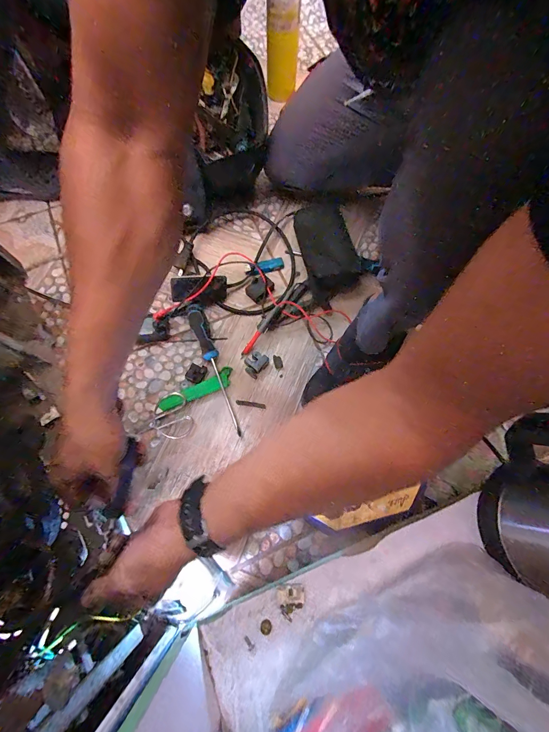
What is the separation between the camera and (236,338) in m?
0.609

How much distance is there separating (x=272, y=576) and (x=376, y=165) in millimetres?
781

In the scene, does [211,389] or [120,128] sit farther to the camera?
[211,389]

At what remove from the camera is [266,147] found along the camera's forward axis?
662 mm

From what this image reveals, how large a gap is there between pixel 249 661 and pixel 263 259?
62.8 centimetres

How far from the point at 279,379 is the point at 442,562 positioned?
348 millimetres

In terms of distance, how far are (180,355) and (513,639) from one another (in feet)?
1.816

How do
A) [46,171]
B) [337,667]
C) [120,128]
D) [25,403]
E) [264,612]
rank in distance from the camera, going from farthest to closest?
[46,171], [25,403], [264,612], [337,667], [120,128]

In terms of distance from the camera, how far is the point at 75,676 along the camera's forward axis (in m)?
0.329

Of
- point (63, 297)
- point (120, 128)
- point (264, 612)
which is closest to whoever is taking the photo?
point (120, 128)

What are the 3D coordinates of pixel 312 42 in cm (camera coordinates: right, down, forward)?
(10.7, -91.1, 90.6)

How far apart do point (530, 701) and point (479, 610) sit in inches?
2.25

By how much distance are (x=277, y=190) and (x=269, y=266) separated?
18.0 cm

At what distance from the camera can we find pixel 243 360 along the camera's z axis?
0.594 m

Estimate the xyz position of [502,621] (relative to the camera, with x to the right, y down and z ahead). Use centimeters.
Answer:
(19.5, 21.9, 27.5)

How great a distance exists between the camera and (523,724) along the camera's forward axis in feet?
0.738

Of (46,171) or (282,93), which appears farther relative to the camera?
(282,93)

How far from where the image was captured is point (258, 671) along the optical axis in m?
0.352

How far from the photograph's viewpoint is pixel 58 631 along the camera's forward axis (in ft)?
1.160

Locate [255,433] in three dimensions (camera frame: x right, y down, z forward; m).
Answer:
(-0.032, 0.115, 0.545)

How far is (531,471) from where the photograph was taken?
383mm

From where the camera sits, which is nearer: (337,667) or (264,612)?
(337,667)

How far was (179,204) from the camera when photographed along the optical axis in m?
0.306
